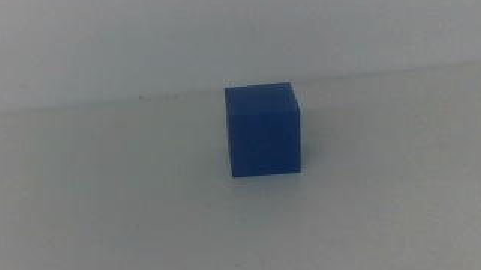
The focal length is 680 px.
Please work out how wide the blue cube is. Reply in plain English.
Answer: 5.1 cm, roughly.
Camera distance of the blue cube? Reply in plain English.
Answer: 49.1 cm, roughly.
